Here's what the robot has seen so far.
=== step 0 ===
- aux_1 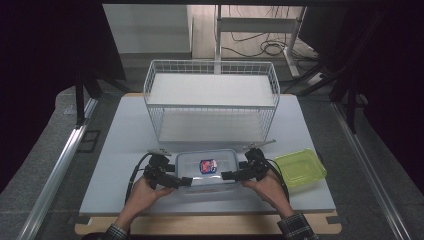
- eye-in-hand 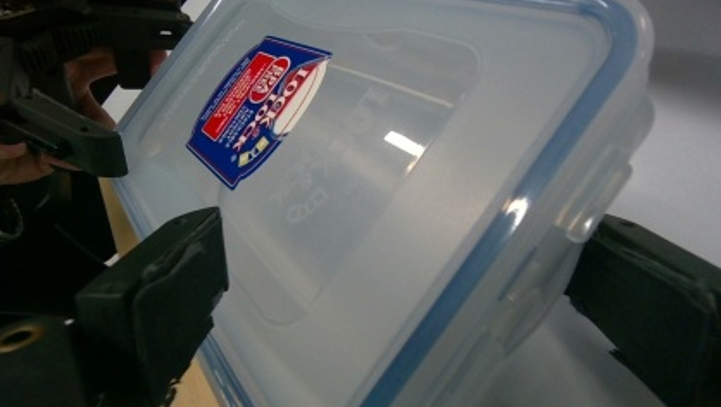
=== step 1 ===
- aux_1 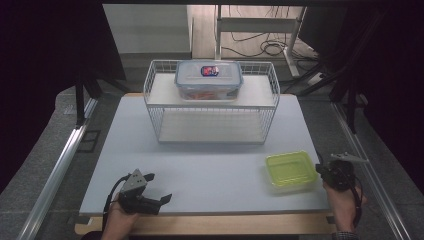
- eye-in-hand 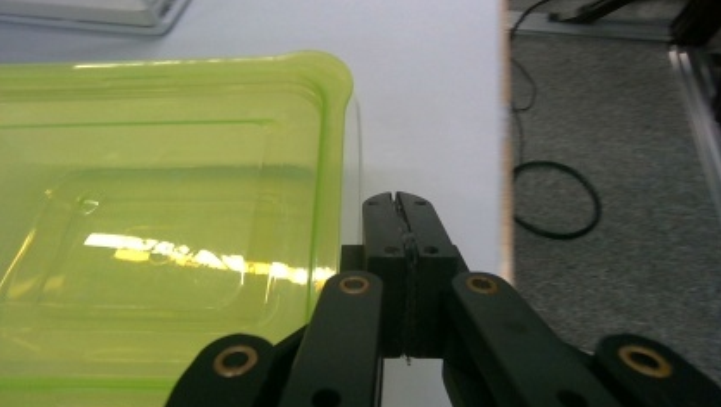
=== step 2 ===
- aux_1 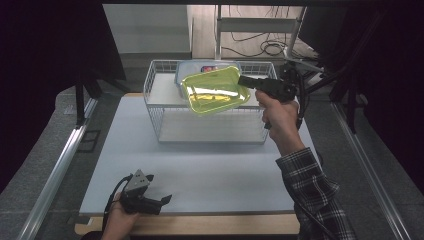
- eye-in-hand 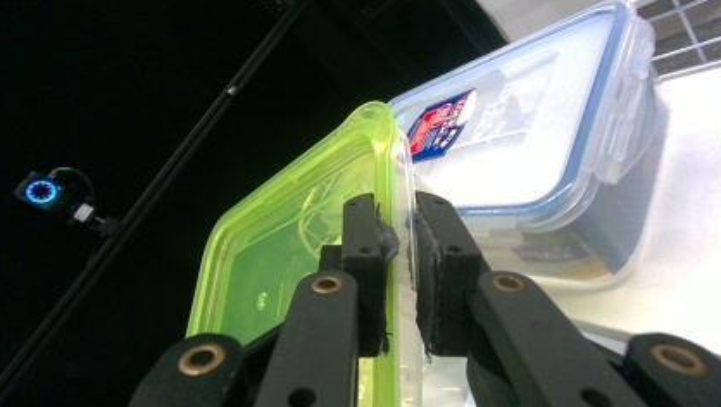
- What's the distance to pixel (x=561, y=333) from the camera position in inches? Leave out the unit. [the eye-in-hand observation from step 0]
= 4.5
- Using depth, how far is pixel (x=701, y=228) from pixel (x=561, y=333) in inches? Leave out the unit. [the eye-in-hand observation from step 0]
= 1.9
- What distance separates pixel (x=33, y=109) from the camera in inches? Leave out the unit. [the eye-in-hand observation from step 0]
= 6.2
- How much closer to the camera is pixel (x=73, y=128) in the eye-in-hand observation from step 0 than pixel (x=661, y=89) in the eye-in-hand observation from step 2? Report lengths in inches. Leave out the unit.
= 2.0
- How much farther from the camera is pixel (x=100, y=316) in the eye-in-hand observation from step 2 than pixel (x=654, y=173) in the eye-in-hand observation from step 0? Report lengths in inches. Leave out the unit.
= 33.3
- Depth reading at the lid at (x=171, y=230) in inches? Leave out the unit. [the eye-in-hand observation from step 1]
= 6.3
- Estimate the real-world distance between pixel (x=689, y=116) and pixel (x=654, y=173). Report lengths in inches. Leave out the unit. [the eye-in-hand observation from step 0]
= 0.9
